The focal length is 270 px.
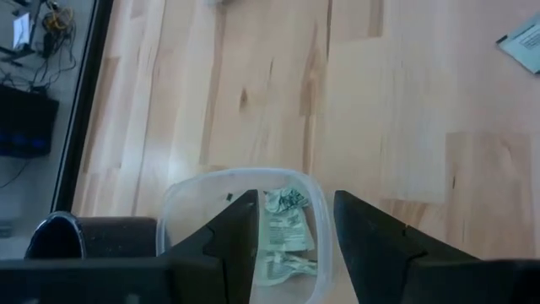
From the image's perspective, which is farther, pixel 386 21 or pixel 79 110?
pixel 79 110

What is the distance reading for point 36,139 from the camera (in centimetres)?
210.0

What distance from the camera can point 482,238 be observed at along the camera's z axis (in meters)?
0.17

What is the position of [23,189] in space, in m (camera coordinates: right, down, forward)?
(-2.114, 0.295, 2.292)

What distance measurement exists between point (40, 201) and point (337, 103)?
2698mm

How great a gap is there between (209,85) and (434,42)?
211 mm

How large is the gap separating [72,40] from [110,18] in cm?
252.9

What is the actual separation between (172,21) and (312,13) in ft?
0.64

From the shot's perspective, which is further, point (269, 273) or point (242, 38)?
point (242, 38)

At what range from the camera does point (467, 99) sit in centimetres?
18.1

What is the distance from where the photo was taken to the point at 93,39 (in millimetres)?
407

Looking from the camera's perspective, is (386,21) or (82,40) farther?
(82,40)

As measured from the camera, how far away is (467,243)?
0.550 ft

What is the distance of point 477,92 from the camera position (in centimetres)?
17.8

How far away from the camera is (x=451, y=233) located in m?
0.17

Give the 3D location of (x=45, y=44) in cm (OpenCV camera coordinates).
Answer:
(-216.1, -105.0, 257.0)

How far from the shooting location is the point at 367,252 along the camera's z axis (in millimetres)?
77
